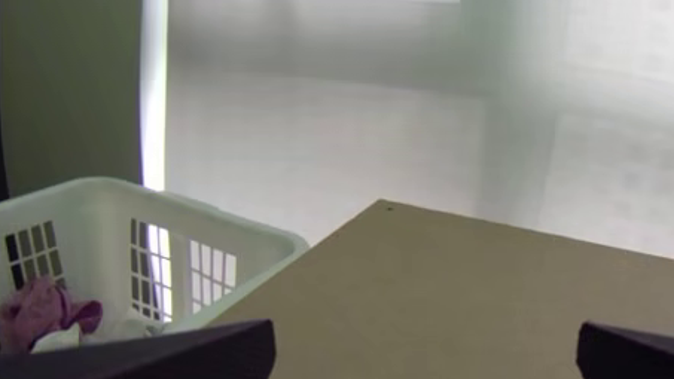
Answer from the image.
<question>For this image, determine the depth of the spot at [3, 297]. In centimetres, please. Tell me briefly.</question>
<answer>The spot at [3, 297] sits 55.4 cm from the camera.</answer>
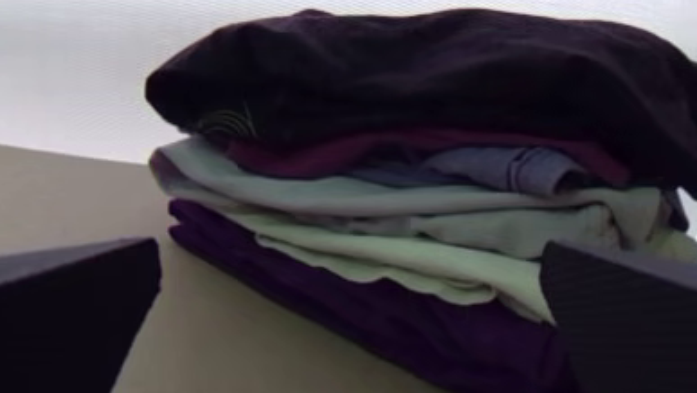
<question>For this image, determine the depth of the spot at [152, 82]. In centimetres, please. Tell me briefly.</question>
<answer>The spot at [152, 82] sits 38.4 cm from the camera.</answer>
